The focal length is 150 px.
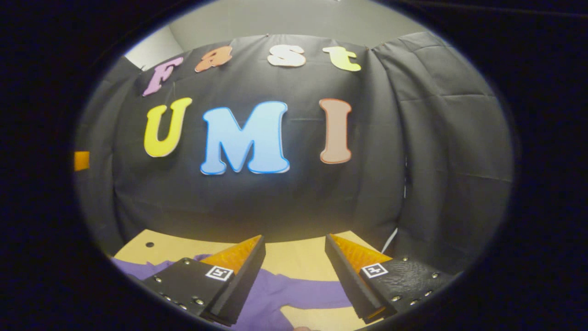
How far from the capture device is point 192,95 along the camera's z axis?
504 mm

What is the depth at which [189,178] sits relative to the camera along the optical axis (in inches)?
21.36

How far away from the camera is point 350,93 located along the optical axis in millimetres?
664

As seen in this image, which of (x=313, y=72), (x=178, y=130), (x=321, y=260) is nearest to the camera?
(x=321, y=260)

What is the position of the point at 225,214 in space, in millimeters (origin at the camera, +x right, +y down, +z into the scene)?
(-314, 236, 592)

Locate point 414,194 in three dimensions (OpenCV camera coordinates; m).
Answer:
(0.625, 0.149, 0.579)

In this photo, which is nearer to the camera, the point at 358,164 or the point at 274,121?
the point at 274,121

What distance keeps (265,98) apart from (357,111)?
473 millimetres

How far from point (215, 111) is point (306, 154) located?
1.524 feet

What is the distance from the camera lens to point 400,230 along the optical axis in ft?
2.054

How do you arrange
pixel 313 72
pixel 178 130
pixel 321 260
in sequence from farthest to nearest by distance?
pixel 313 72, pixel 178 130, pixel 321 260

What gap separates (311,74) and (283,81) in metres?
0.160

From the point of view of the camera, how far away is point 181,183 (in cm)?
53.5

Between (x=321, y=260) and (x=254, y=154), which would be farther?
(x=254, y=154)

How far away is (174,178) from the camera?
525mm

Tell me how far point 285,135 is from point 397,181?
657 mm

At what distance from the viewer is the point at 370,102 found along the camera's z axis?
2.217ft

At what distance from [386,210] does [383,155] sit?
350 millimetres

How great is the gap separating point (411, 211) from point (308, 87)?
898mm

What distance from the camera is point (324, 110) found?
2.098ft

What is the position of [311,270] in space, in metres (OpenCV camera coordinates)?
(0.054, 0.370, 0.369)

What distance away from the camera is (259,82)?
573 millimetres

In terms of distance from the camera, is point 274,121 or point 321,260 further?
point 274,121
